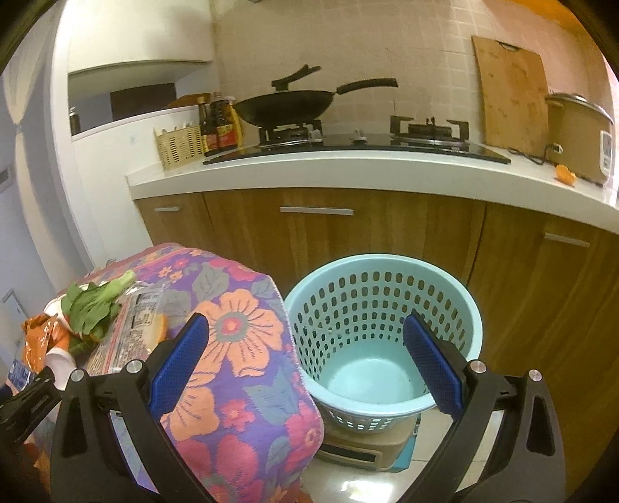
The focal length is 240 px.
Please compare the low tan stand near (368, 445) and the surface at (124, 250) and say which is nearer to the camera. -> Should be the low tan stand near (368, 445).
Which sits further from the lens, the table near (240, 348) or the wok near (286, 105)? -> The wok.
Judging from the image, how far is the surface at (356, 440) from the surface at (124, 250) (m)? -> I'd say 0.892 m.
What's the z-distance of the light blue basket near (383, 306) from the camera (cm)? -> Depth: 42.6 cm.
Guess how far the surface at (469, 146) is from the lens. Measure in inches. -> I'd say 17.0 in.
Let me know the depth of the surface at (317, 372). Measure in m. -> The surface at (317, 372) sits about 0.394 m away.
